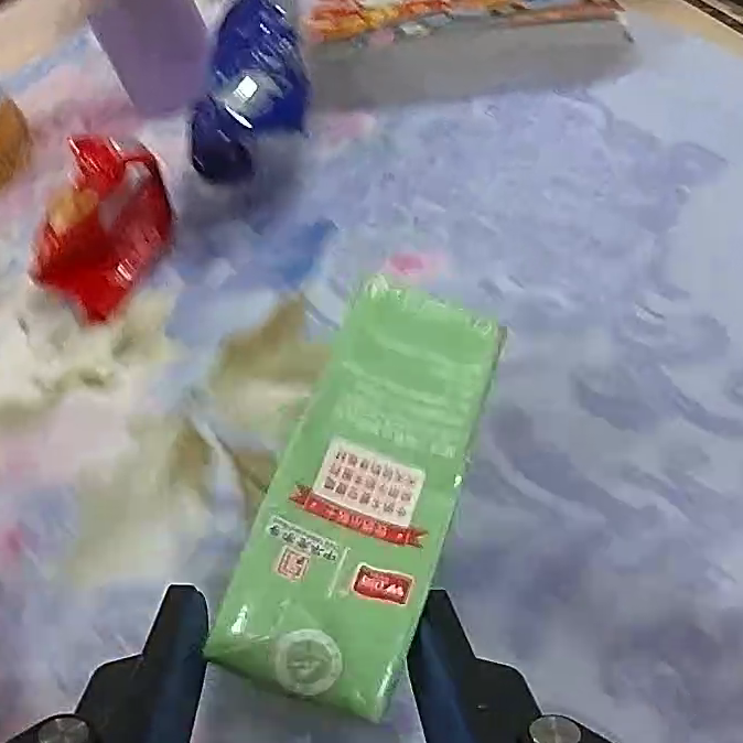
the green rectangular carton seen at (326, 596) - width: 1.2 inches
